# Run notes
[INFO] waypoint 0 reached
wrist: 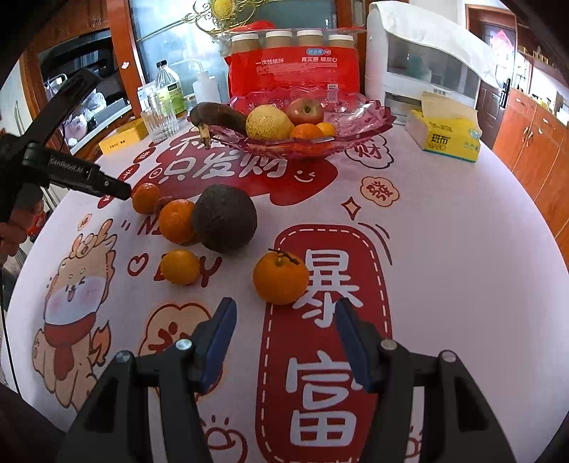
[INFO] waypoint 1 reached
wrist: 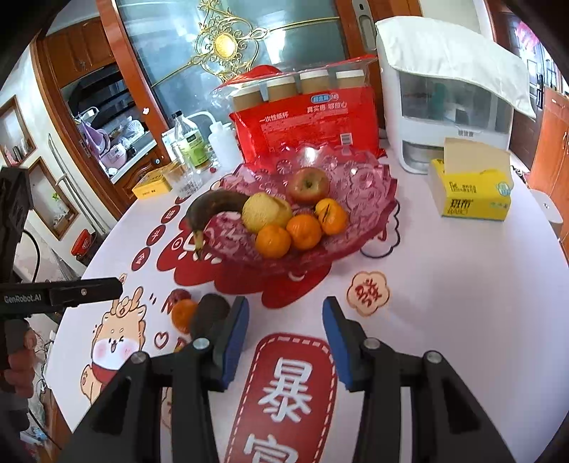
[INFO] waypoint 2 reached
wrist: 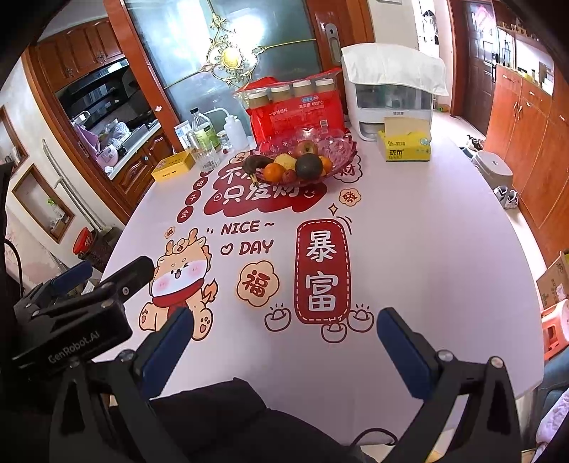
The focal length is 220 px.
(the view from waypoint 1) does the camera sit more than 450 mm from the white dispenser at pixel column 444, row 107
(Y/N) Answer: N.
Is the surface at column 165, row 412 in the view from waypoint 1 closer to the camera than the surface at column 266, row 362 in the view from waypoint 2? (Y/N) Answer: Y.
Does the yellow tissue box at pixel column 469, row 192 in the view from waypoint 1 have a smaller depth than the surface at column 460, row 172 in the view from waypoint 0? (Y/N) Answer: Y.
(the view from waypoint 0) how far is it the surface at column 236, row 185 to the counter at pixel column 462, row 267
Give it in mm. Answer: 273 mm.
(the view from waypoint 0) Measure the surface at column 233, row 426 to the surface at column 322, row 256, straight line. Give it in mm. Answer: 154 mm.
